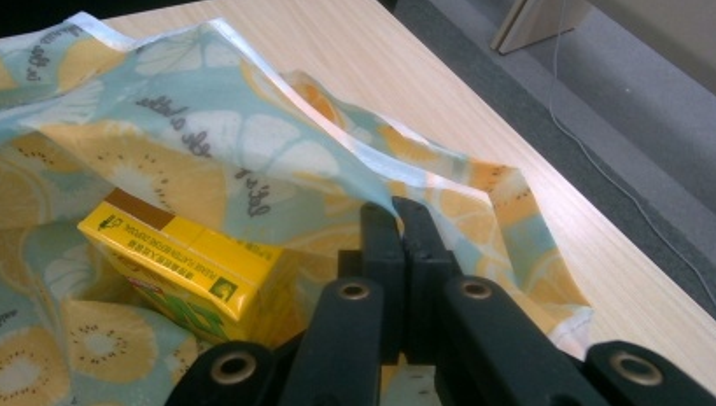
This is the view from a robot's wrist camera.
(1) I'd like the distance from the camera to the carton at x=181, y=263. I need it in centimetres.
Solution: It's about 12.3 cm away.
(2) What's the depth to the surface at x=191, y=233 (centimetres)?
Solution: Depth: 11.2 cm.
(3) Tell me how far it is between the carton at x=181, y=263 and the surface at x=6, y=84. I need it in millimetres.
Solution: ~99 mm
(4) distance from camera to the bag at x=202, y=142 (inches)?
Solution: Somewhere near 3.7 in.
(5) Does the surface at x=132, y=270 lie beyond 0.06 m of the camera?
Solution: yes
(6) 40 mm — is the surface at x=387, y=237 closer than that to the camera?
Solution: no
